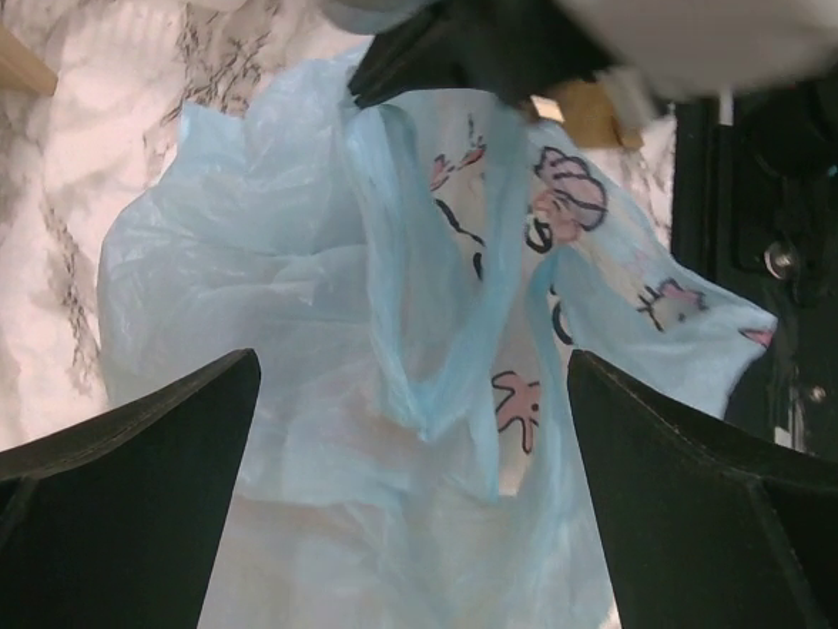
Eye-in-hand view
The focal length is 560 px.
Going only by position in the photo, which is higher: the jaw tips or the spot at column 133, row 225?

the spot at column 133, row 225

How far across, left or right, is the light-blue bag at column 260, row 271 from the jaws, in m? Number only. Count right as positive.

-0.065

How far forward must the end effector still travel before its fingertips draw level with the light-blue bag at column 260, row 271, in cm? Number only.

7.3

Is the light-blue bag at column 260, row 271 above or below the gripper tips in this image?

above

